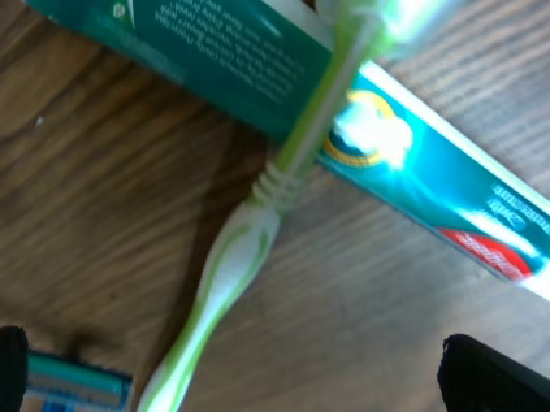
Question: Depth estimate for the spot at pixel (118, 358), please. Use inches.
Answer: 5.6 in

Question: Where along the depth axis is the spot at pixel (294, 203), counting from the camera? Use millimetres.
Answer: 112 mm

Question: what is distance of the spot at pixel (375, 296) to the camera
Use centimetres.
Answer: 13.1 cm

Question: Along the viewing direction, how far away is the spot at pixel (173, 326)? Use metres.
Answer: 0.134 m

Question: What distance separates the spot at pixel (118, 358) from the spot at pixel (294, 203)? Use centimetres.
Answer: 8.4 cm

